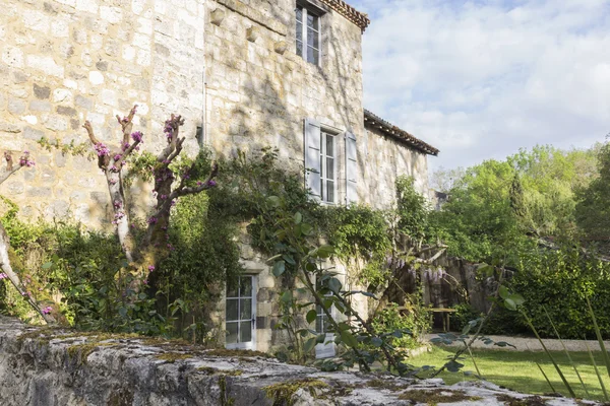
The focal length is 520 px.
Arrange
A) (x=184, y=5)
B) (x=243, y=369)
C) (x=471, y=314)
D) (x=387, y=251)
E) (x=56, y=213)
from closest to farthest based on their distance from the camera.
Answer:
(x=243, y=369) → (x=56, y=213) → (x=184, y=5) → (x=387, y=251) → (x=471, y=314)

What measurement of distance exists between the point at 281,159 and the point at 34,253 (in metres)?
4.00

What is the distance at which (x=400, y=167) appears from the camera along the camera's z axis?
1153 cm

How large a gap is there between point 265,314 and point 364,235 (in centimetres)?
255

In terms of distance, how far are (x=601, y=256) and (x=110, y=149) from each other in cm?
1000

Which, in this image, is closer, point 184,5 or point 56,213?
point 56,213

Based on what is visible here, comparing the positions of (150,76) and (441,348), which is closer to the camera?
(150,76)

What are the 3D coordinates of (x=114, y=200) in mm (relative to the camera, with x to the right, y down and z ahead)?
(-1691, -23, 4621)

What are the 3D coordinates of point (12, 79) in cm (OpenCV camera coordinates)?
(-287, -121, 511)

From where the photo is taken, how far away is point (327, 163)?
9211mm

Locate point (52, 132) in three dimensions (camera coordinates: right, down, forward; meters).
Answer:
(-2.59, -0.72, 5.34)

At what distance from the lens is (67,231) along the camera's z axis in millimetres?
5102

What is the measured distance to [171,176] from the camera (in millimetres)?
4660

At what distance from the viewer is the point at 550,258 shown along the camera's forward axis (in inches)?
404

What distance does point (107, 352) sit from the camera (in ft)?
5.83

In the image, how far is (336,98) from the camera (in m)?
9.41

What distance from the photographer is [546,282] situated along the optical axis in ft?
33.3

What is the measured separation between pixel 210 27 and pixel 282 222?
19.7 feet

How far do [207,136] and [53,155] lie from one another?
2.06 metres

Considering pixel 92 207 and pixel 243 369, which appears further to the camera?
pixel 92 207

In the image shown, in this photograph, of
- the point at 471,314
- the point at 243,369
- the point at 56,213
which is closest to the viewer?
the point at 243,369

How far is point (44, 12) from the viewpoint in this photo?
17.6 feet

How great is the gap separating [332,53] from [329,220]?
10.3ft
